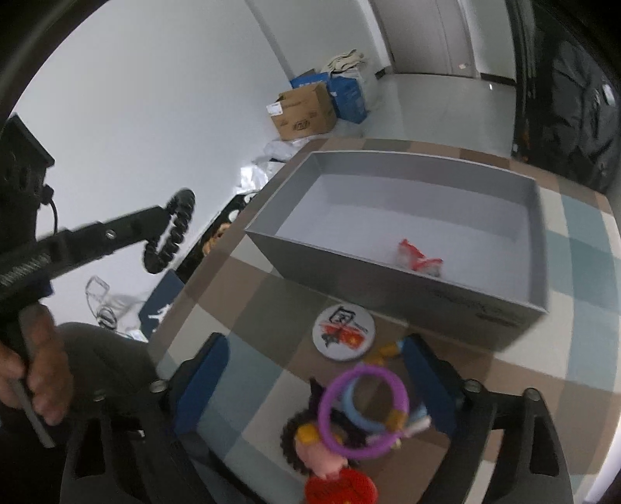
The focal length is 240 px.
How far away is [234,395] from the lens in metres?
0.157

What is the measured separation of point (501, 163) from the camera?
7.42 inches

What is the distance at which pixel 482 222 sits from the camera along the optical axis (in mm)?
152

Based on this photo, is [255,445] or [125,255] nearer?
[255,445]

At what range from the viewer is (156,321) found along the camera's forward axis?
710 mm

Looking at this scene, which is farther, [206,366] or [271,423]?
[271,423]

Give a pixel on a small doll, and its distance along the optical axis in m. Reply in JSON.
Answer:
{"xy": [318, 450], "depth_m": 0.102}

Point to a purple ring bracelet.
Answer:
(365,411)

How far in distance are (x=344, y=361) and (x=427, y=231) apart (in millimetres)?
119

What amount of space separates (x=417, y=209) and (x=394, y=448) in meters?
0.178

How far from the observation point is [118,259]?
27.93 inches

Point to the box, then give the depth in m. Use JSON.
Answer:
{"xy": [446, 302], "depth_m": 0.105}

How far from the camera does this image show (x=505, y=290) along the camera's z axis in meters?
0.126

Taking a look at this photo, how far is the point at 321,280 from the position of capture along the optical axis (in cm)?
16.6

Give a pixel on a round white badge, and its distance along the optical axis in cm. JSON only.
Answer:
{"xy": [344, 333], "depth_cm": 14.9}

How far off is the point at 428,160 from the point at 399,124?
1228 millimetres

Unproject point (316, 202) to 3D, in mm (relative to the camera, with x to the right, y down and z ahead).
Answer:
(0, -61, 214)

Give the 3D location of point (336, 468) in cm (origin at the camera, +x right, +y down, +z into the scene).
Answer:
(1.0, 10.6, 9.4)

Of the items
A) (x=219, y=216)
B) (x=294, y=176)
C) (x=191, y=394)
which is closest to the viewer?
(x=191, y=394)

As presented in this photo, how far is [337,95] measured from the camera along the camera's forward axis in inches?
38.51

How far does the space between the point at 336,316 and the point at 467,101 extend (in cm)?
174.8
